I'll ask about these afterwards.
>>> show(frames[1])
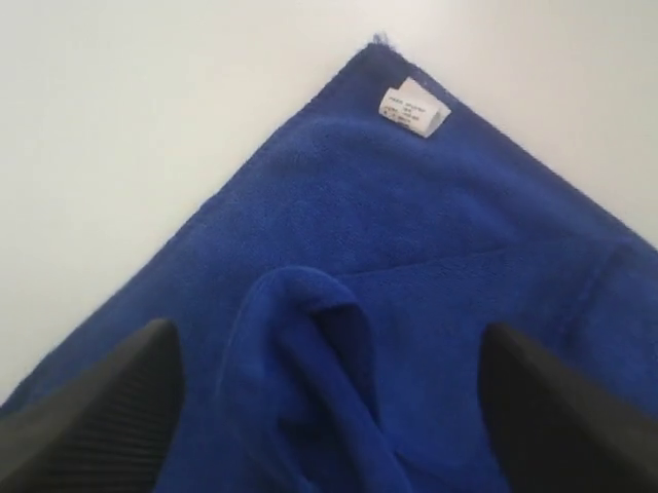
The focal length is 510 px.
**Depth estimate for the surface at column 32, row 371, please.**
22.8 cm

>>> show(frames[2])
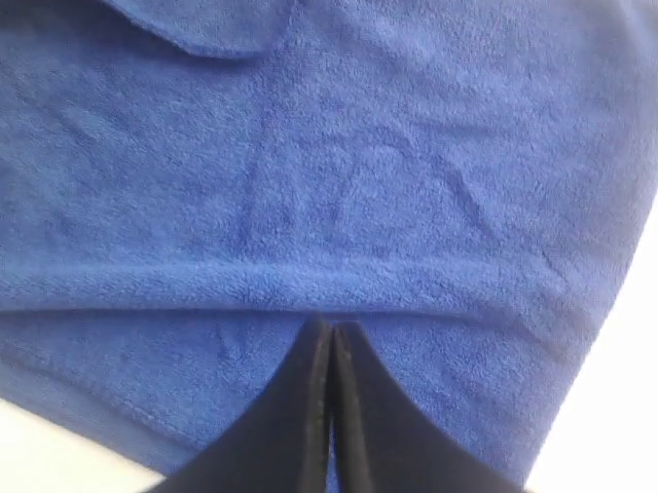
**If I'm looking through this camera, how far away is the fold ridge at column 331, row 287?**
21.2 cm

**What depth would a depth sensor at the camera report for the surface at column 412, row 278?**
21.9 cm

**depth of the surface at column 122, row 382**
21.0 cm

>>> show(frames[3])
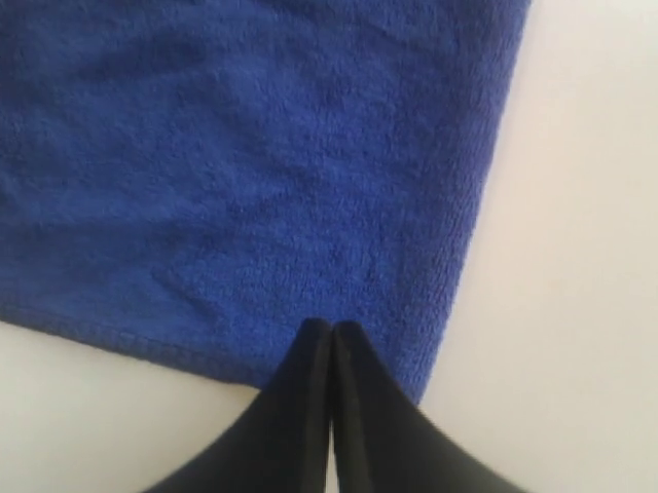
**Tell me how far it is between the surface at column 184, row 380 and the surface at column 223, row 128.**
8.3 cm

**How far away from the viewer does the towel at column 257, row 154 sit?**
16.1 cm

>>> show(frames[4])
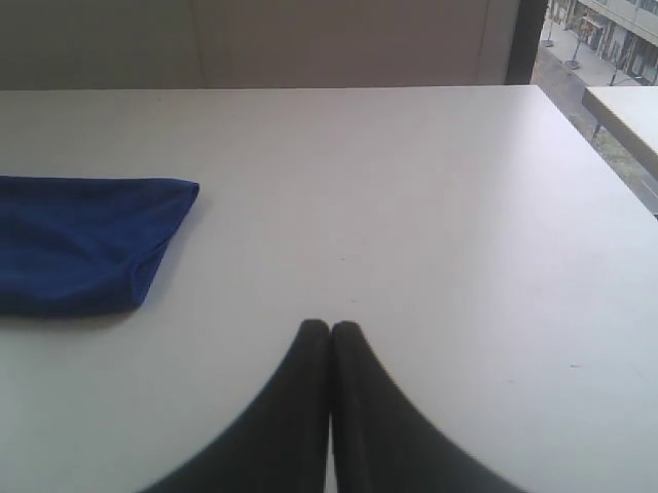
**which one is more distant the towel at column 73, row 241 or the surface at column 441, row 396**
the towel at column 73, row 241

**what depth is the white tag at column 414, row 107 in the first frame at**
23.1 cm

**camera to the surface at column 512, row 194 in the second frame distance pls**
24.2 cm

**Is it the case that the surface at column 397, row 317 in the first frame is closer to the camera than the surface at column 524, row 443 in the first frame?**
no

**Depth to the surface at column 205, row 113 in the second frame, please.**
23.0 cm

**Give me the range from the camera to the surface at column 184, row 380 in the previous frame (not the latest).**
16.8 cm

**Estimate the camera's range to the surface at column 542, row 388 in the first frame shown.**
8.7 cm

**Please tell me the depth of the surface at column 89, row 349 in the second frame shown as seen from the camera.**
20.9 cm

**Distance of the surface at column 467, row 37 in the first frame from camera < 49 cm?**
yes

